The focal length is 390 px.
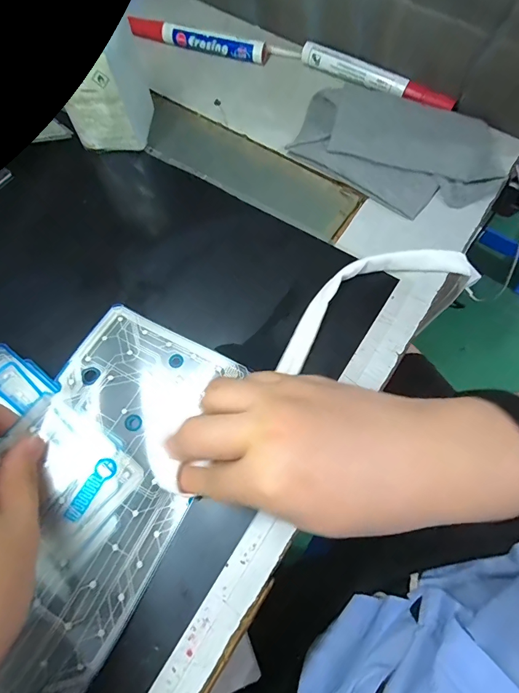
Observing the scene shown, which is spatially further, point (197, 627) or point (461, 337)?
point (461, 337)

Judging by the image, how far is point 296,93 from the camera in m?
0.346

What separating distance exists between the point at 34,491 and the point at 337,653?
0.299m

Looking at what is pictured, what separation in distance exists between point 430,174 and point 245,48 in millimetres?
206

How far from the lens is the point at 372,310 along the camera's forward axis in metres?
0.261

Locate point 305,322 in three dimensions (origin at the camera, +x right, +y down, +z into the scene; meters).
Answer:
(0.030, -0.016, 0.257)

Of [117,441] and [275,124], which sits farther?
[275,124]

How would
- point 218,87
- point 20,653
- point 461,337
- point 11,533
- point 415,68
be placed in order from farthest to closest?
point 461,337 > point 218,87 > point 415,68 > point 20,653 > point 11,533

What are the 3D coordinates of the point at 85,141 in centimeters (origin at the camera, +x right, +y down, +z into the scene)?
(-14.0, -16.5, 31.5)

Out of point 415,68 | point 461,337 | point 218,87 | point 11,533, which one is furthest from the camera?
point 461,337

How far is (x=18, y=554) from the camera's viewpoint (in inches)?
6.46

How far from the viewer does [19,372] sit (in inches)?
9.60

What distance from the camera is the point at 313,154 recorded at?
31.4 cm

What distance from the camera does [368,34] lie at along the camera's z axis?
31.7cm

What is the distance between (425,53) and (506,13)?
0.063 metres

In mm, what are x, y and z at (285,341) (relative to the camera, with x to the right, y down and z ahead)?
(17, -3, 258)

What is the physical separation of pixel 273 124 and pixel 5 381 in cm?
28.5

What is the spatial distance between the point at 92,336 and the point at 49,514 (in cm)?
10.6

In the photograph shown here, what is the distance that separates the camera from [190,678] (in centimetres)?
19.3

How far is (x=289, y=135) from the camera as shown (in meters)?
0.326

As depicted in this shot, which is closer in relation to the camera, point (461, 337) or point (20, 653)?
point (20, 653)

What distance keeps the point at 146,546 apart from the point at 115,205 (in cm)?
26.4

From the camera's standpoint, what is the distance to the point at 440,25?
0.278 m
